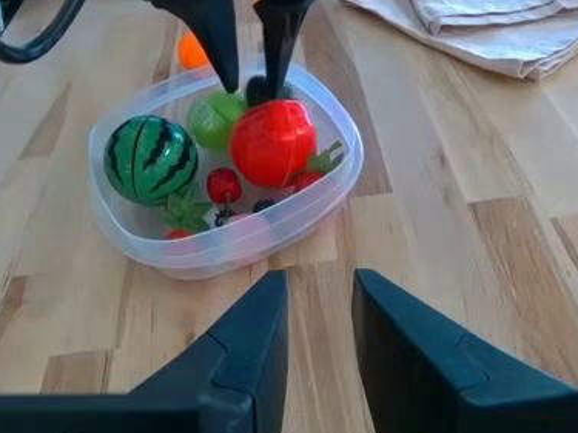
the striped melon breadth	0.056 meters
